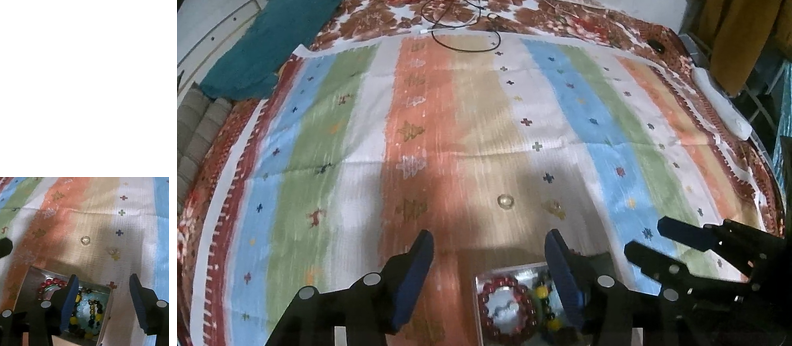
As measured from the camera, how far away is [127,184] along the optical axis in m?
0.338

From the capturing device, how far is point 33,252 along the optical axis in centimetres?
30.0

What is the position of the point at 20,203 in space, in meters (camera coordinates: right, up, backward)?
(-0.216, 0.179, -0.390)

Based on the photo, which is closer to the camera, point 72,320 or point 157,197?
point 72,320

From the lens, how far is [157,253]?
0.810 ft

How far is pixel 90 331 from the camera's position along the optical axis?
0.709ft

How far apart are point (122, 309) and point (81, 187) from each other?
344 mm

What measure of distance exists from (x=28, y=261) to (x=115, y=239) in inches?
7.80

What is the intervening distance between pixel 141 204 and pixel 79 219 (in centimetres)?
16.1

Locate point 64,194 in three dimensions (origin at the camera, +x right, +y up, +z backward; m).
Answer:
(-0.065, 0.191, -0.365)

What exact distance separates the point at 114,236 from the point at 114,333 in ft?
0.630

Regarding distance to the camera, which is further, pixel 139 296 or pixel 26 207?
pixel 26 207

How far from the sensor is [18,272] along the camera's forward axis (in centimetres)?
28.4

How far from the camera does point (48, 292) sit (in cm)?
25.8

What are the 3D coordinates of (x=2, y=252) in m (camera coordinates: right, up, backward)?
(-0.081, 0.007, -0.118)

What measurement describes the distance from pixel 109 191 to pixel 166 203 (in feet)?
0.526

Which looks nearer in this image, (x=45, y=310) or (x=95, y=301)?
(x=45, y=310)

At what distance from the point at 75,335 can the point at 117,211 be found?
0.924ft

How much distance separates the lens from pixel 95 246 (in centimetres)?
28.4

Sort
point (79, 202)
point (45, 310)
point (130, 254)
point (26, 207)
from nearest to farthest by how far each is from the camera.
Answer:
point (45, 310), point (130, 254), point (79, 202), point (26, 207)

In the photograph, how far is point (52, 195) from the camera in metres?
0.372

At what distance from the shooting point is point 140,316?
0.080 metres

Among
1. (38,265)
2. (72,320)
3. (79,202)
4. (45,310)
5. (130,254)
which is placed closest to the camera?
(45,310)
